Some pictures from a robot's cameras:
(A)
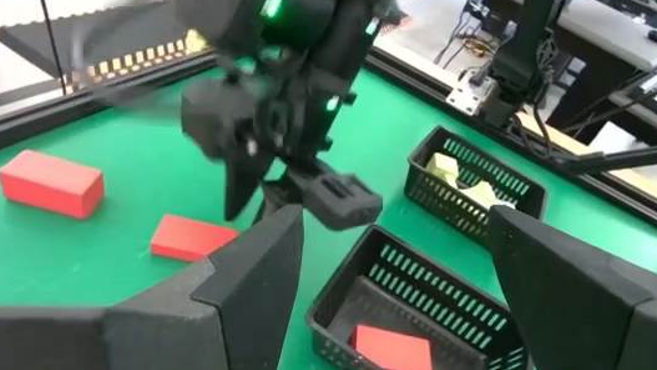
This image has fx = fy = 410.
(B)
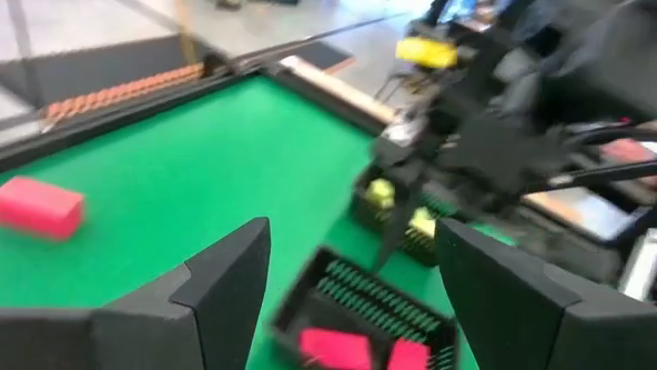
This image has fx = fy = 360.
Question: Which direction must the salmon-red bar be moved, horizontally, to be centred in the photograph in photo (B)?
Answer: right

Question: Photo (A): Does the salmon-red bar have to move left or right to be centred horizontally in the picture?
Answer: right

